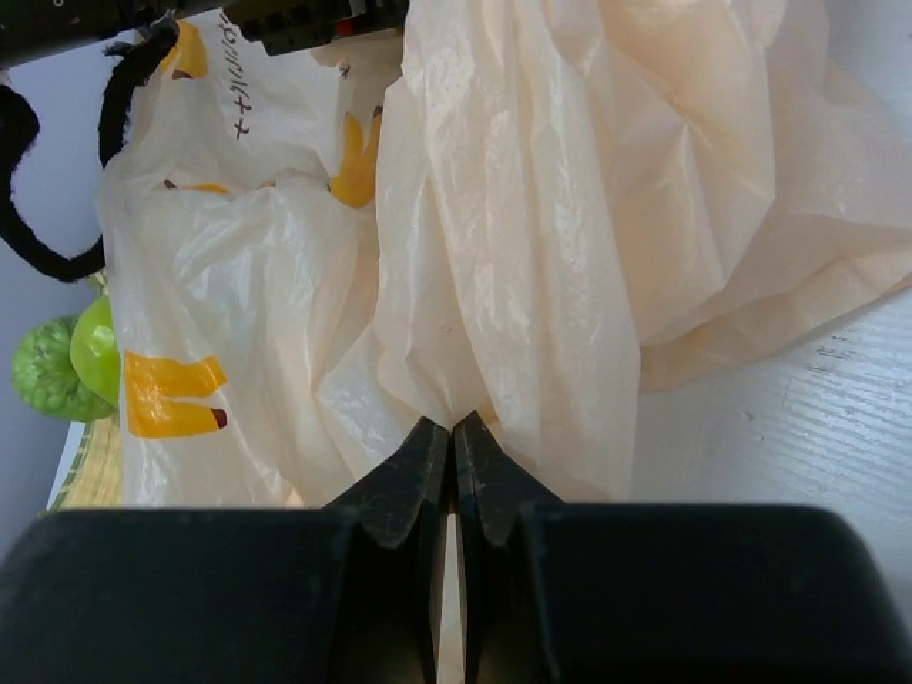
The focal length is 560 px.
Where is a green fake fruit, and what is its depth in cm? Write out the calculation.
Location: (49, 385)
Opposite edges: (34, 328), (74, 420)
Span in pixels = sqrt((74 - 34)^2 + (420 - 328)^2) = 100 px
Actual span ≈ 6.7 cm
Distance = focal length * actual span / span in pixels = 560 * 6.7 / 100 = 37.5 cm
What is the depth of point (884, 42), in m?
0.15
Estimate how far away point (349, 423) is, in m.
0.16
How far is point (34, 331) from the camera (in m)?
0.38
